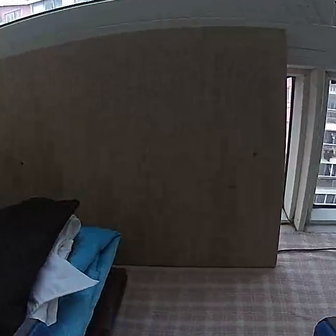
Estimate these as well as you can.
<question>Check whether the distance from the camera to the spot at x=121, y=304 exceeds 90 centimeters. Return a boolean.</question>
<answer>False</answer>
<question>How far into the scene is the spot at x=204, y=214, counting from the camera (centimeters)?</question>
<answer>52.9 centimeters</answer>
<question>does the camera sit more than 20 centimeters from the spot at x=170, y=329
Return a boolean.</question>
<answer>True</answer>
<question>Answer this for the image: the spot at x=154, y=128 closer to the camera than the spot at x=53, y=322? Return a boolean.</question>
<answer>False</answer>
<question>Is the spot at x=17, y=141 less than 36 centimeters out from the lens? Return a boolean.</question>
<answer>False</answer>
<question>What depth would a depth sensor at the camera report for the spot at x=6, y=74 (centimeters)?</question>
<answer>49.1 centimeters</answer>
<question>What distance is there between the spot at x=121, y=304 and the spot at x=170, y=329 (centimeters)?</question>
<answer>9.3 centimeters</answer>
